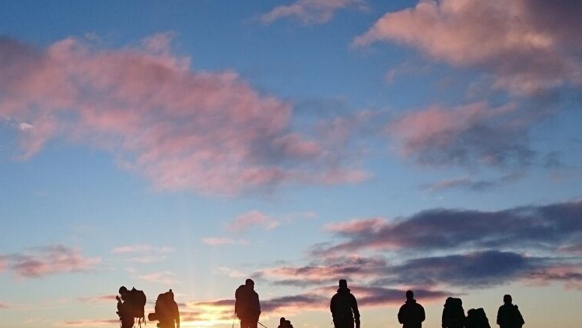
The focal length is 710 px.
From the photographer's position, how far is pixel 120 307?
23994 mm

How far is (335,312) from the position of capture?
70.1ft

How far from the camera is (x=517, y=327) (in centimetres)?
2164

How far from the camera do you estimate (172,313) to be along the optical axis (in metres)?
24.8

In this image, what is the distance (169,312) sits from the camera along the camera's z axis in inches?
973

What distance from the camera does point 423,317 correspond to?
73.6 ft
